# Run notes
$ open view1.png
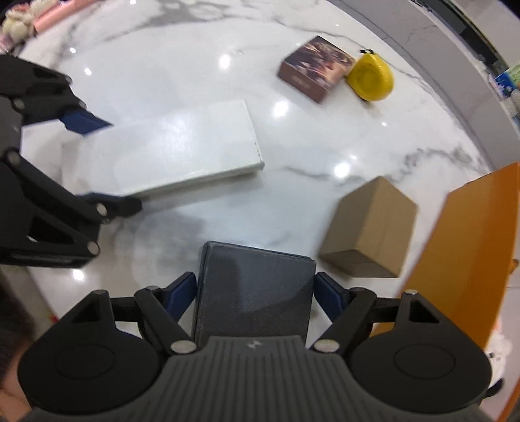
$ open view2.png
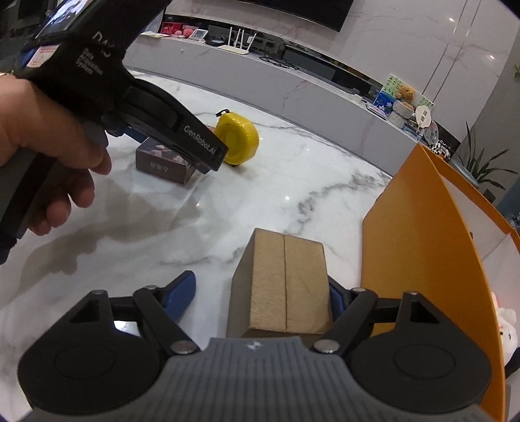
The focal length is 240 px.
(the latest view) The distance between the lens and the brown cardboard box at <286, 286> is 0.116 m.
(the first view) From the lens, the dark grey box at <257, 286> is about 0.124 m away.
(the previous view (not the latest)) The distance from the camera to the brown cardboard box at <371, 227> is 0.143 m.
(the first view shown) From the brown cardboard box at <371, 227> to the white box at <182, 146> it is 0.139 m.
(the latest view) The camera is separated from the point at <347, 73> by 1.422 m.
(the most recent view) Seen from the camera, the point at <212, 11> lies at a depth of 1.339 m.
